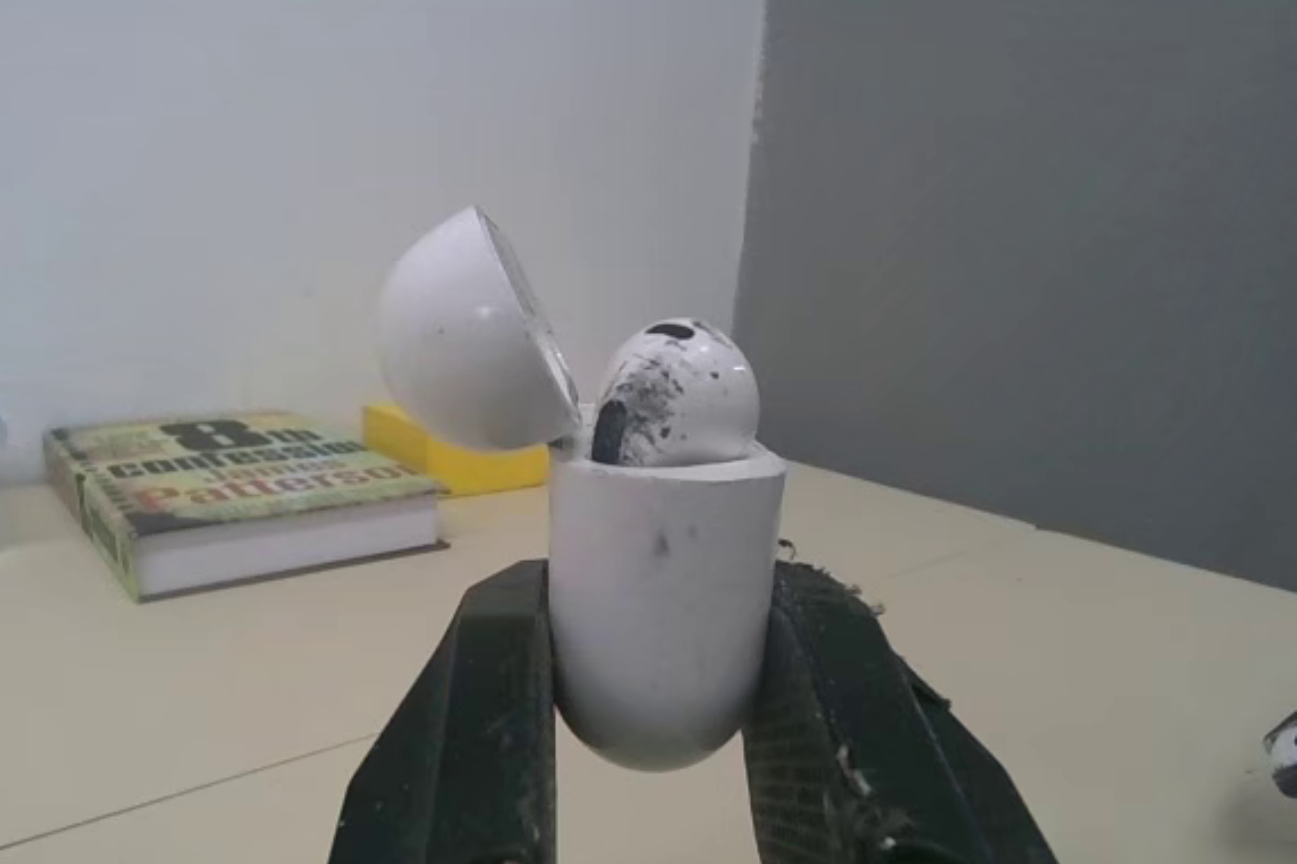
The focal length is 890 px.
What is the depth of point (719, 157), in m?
0.920
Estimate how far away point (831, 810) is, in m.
0.064
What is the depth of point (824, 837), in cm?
6.5
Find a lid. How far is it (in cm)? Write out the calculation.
Pixel: (472, 366)
Opposite edges: (413, 245), (515, 448)
Span in pixels = √((515 - 413)² + (448 - 245)²) = 227 px
True span ≈ 1.9 cm
Depth = focal length × true span / span in pixels = 890 × 1.9 / 227 = 7.4 cm
